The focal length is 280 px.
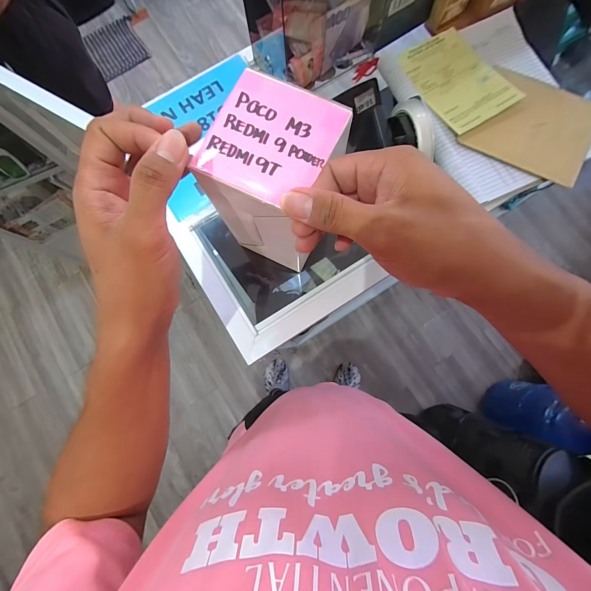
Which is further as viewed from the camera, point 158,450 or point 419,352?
point 419,352

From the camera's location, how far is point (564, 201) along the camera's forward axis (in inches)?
53.25

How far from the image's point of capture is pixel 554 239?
54.13 inches

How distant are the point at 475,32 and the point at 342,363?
1.19 m

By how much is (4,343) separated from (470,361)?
234.0cm

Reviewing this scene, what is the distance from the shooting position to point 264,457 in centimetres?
27.2

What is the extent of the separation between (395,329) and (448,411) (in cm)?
40.7

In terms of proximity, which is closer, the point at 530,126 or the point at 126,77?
the point at 530,126

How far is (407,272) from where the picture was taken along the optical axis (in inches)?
6.28

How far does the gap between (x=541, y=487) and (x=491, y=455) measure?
180 millimetres

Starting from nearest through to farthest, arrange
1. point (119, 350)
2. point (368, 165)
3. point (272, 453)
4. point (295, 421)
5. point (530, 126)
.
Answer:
1. point (368, 165)
2. point (119, 350)
3. point (272, 453)
4. point (295, 421)
5. point (530, 126)

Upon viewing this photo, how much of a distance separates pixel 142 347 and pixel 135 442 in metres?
0.11

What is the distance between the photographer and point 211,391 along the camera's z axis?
138.5 cm

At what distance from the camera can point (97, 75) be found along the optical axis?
0.96 metres

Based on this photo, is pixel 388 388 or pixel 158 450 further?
pixel 388 388

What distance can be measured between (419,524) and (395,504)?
1.8 cm

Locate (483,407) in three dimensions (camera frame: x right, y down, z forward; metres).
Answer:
(0.861, 0.514, 1.307)

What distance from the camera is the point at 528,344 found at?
202 mm

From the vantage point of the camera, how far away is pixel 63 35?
2.695ft

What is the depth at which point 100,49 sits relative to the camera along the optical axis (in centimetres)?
172.3

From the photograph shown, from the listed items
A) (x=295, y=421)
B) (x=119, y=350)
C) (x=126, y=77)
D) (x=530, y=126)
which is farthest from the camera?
(x=126, y=77)

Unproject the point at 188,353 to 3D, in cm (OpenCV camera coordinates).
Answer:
(-53.1, 28.5, 141.0)

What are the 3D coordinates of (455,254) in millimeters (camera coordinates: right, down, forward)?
(84, -21, 149)
